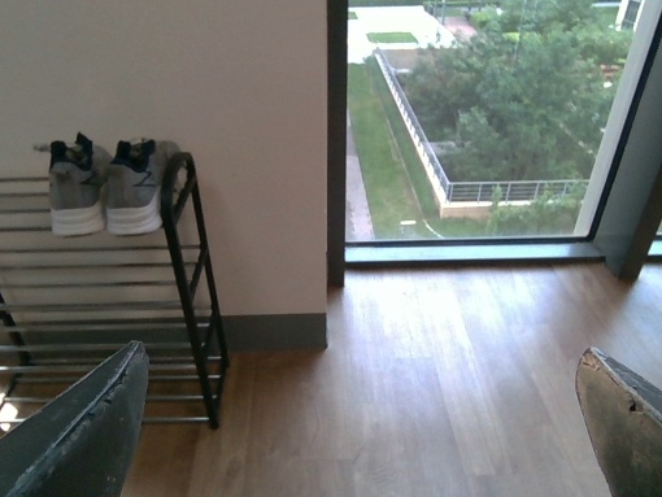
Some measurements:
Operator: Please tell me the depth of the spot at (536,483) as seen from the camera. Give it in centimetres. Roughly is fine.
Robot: 97
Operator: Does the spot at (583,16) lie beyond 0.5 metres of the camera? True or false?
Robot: true
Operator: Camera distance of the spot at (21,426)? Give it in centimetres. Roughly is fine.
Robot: 7
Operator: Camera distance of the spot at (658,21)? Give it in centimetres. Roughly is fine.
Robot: 112
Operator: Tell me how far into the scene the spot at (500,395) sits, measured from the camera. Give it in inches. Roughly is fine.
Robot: 45
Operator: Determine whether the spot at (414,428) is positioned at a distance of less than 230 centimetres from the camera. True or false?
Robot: true
